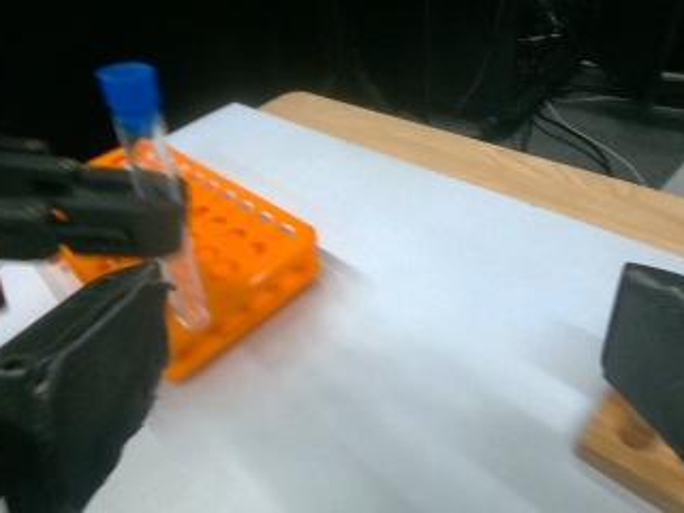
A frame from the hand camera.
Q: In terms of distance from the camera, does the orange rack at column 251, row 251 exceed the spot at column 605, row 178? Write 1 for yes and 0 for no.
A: 0
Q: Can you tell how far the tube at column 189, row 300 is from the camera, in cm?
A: 19.6 cm
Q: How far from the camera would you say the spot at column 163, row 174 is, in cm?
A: 16.5 cm
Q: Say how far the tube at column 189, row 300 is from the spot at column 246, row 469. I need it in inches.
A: 3.8 in
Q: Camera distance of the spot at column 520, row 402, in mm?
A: 240 mm
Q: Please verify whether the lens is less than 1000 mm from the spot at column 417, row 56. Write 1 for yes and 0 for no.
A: 0
